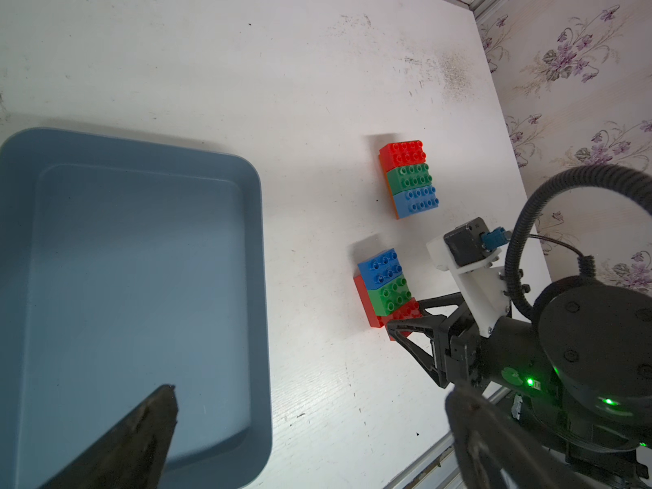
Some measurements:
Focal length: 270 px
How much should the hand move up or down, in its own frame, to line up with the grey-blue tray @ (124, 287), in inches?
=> down: 2.2 inches
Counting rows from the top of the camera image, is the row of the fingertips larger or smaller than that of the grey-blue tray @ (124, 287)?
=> larger
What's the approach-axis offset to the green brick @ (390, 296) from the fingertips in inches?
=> 7.9 inches
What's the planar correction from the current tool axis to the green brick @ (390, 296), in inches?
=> right: 3.6 inches; down: 4.5 inches
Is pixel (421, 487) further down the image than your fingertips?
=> yes
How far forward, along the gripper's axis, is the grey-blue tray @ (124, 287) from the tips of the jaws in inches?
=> 5.3 inches
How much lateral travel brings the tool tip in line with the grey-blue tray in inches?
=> left: 6.5 inches
